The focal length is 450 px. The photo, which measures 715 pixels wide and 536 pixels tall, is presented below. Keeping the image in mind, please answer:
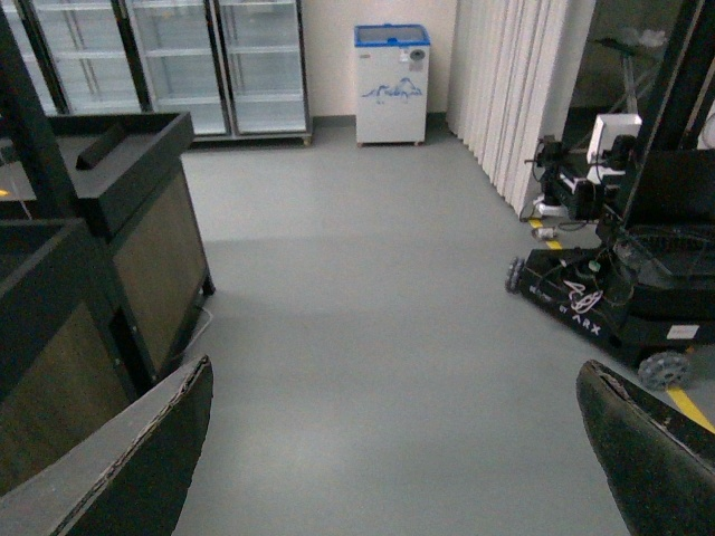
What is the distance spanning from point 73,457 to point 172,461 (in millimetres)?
18

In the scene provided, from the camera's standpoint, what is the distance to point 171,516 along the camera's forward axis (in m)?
0.083

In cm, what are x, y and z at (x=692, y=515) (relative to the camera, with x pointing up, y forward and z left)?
(-3.8, 7.0, -5.3)

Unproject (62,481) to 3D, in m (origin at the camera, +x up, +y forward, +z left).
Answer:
(-0.030, 0.063, 0.043)

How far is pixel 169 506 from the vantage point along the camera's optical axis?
0.082m

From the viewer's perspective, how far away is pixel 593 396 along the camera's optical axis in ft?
0.305

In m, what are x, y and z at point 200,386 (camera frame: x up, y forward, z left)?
(-0.023, 0.091, 0.032)

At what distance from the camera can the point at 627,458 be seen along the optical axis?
83 millimetres

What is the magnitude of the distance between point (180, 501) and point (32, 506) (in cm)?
3.1

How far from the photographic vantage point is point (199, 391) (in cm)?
9.0

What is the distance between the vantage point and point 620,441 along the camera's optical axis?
0.084 m

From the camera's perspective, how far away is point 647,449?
78mm

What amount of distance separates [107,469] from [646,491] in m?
0.090

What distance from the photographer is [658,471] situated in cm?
7.6

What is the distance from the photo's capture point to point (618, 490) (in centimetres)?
8.6
